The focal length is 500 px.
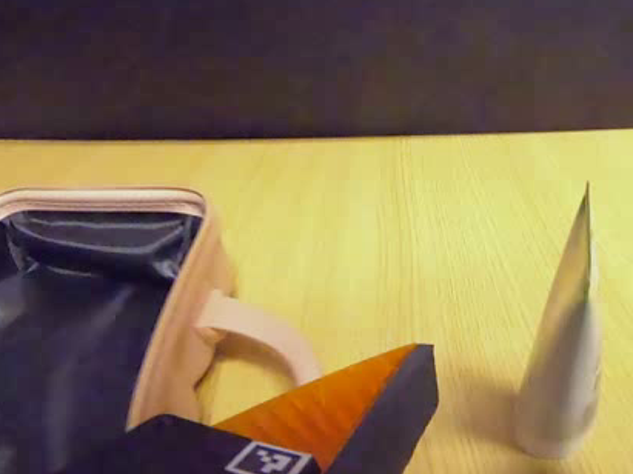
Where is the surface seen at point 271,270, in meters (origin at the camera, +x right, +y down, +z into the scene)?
(-0.035, 0.029, 0.379)

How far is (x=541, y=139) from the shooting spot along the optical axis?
19.47 inches

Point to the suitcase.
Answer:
[36, 303]

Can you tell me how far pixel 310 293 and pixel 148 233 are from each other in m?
0.122

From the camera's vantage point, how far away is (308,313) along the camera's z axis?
0.336 m

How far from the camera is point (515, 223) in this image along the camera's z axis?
15.07 inches

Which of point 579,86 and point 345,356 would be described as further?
point 579,86

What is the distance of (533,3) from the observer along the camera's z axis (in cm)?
39.6

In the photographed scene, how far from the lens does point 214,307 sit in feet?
0.904

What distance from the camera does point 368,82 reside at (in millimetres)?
485

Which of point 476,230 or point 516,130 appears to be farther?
point 516,130

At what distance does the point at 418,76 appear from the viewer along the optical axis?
1.553 ft

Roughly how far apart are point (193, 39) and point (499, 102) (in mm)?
341

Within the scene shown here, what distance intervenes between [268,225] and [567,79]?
1.170 feet

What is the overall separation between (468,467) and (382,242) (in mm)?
216

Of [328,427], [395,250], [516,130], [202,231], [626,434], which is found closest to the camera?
[328,427]

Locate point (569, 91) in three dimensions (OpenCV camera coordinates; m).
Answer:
(0.272, -0.180, 0.463)

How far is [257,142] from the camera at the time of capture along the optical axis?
1.837 feet

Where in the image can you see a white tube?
(562, 334)
